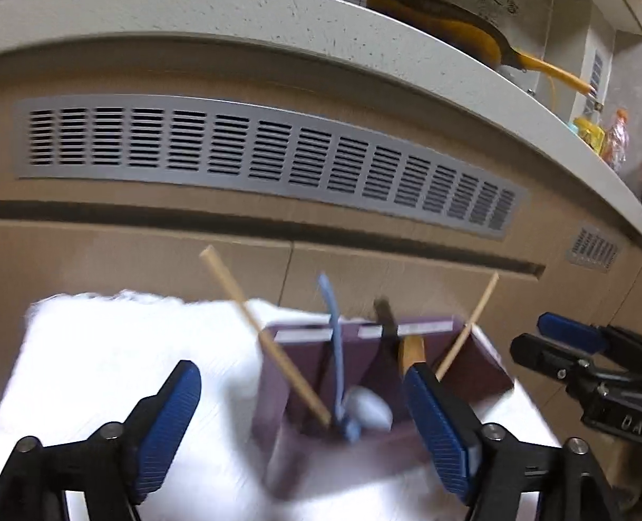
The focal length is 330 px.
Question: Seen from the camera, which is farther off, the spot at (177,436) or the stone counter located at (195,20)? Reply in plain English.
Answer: The stone counter located at (195,20) is deeper.

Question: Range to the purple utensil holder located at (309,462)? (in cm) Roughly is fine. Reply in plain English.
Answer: Its depth is about 15 cm.

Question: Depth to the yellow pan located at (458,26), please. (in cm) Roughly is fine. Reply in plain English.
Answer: About 40 cm from the camera.

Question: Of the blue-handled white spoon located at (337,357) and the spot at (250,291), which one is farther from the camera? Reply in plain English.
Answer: The spot at (250,291) is further.

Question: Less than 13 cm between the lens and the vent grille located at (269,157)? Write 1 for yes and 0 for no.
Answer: 0

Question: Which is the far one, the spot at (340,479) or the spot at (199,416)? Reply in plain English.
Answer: It's the spot at (199,416).

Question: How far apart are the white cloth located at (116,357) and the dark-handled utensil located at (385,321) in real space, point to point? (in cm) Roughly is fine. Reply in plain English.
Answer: roughly 24 cm

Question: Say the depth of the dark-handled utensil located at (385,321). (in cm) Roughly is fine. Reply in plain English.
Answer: That's 23 cm.

